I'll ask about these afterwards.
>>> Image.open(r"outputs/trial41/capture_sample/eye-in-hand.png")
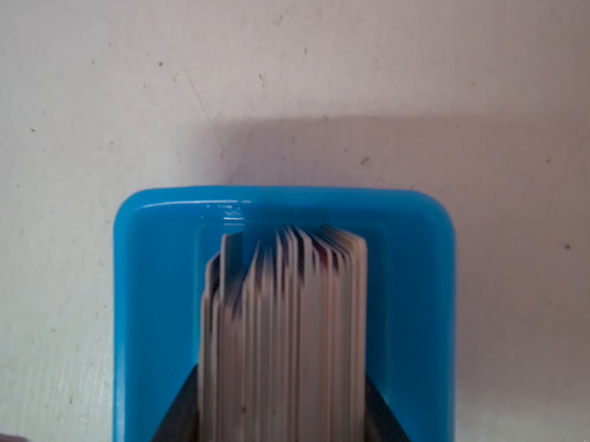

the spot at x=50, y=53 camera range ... 0.14 metres.
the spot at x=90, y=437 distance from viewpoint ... 0.15 metres.
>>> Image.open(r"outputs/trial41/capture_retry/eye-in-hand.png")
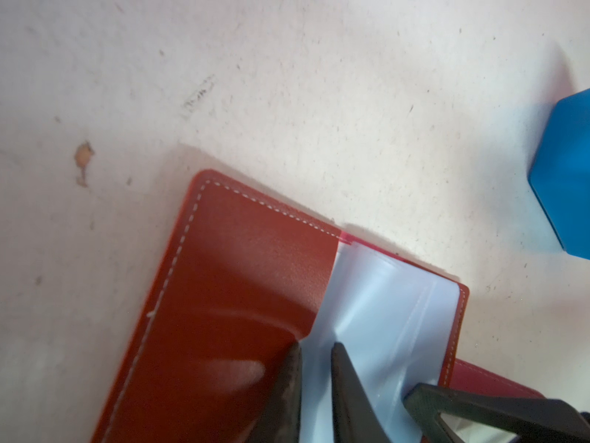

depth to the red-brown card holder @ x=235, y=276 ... 0.08 metres.
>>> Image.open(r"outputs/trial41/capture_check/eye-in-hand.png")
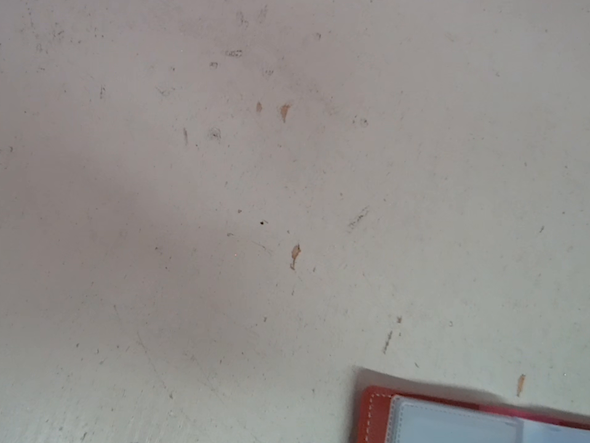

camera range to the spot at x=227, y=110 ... 0.19 metres.
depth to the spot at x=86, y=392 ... 0.15 metres.
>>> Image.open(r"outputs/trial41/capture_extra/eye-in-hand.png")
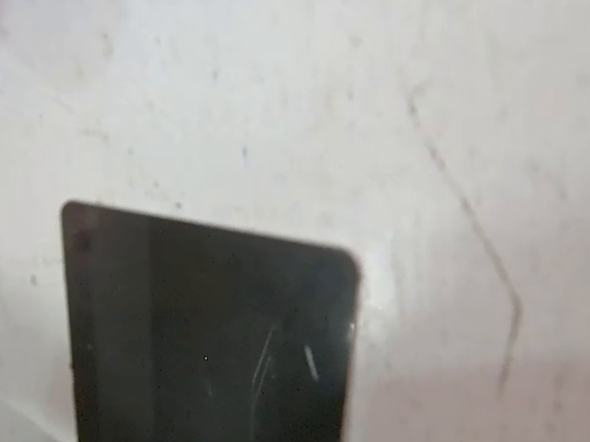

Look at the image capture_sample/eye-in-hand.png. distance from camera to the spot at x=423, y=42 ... 0.12 metres.
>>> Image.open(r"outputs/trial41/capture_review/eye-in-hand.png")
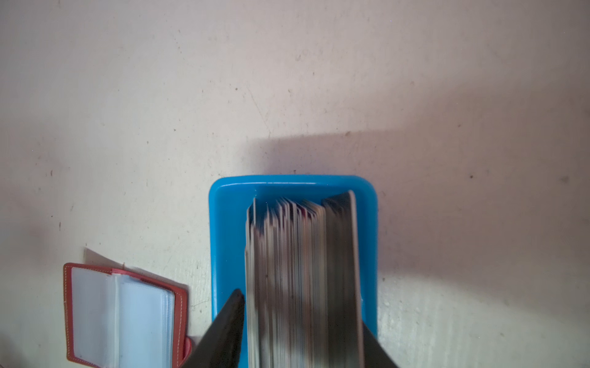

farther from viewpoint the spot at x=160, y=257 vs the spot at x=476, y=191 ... The spot at x=160, y=257.
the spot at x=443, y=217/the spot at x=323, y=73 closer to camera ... The spot at x=443, y=217.
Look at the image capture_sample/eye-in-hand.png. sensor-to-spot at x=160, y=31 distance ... 0.13 metres.
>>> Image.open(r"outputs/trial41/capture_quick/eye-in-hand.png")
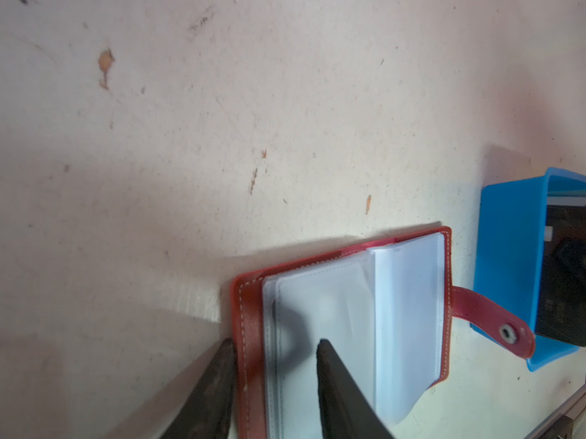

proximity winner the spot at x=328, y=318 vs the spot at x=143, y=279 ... The spot at x=143, y=279.
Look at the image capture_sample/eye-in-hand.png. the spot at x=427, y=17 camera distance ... 0.12 metres.
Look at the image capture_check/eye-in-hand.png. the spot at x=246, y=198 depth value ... 0.19 metres.
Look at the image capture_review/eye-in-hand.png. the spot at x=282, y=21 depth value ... 0.15 metres.
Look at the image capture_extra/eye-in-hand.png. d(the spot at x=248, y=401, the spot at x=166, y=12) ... 0.05 metres.
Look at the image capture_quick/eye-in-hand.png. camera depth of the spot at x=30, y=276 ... 0.06 metres.
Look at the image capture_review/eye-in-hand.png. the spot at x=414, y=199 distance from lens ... 0.12 metres.
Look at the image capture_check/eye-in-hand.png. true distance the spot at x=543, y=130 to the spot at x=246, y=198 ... 0.16 metres.
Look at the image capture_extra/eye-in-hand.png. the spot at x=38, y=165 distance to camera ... 0.10 metres.
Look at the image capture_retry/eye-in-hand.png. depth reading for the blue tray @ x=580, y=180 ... 0.14 metres.
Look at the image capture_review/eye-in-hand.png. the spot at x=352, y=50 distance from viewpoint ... 0.14 metres.
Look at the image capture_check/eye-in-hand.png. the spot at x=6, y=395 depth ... 0.14 metres.
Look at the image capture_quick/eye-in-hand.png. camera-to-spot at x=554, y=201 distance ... 0.19 metres.
